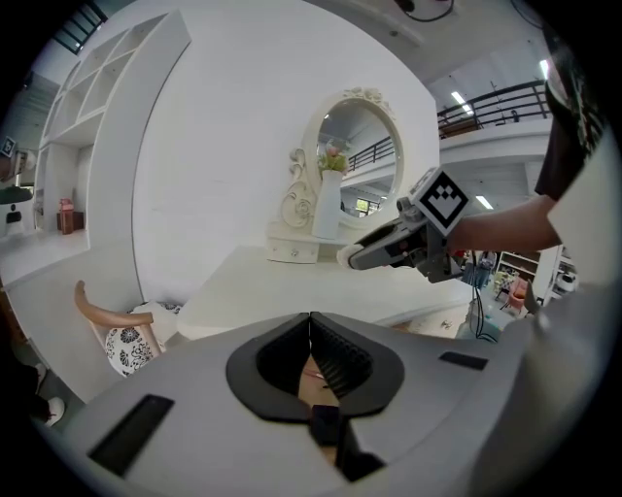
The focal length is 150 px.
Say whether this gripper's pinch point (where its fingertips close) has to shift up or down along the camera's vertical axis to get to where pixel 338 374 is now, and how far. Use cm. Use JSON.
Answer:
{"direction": "down", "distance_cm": 2.7}

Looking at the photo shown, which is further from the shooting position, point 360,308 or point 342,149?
point 342,149

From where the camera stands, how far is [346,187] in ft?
2.046

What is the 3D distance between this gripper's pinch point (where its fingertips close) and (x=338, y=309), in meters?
0.187

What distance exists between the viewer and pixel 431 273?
0.184 m

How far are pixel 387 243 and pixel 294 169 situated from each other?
0.475 meters

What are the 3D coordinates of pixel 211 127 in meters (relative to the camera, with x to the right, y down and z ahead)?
(-0.401, -0.481, 0.432)

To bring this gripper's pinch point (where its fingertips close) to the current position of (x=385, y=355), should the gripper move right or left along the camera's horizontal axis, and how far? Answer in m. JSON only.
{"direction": "right", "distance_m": 0.027}

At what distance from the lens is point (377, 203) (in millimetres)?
680

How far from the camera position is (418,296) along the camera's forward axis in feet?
1.189

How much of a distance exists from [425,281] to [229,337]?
2.162 feet

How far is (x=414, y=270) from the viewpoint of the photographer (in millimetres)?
611

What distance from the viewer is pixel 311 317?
98 mm

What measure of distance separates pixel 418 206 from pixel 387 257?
0.264 feet

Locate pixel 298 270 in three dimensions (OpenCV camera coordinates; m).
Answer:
(-0.033, 0.076, 0.436)

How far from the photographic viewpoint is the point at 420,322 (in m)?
0.323

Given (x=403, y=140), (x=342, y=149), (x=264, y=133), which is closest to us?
(x=342, y=149)

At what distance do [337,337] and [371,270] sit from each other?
0.513 meters

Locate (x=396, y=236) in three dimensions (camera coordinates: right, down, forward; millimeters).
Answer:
(120, -12, 186)

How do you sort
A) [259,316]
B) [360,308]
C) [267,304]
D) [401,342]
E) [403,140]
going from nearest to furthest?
1. [401,342]
2. [259,316]
3. [267,304]
4. [360,308]
5. [403,140]

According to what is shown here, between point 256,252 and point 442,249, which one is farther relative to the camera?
point 256,252

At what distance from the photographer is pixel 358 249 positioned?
227 millimetres

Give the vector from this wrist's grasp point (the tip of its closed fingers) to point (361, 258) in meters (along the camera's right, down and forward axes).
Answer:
(0.067, -0.034, 0.097)

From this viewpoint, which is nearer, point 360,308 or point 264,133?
point 360,308

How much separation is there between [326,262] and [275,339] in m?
0.477

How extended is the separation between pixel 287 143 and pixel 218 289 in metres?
0.570

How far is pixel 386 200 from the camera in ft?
2.255
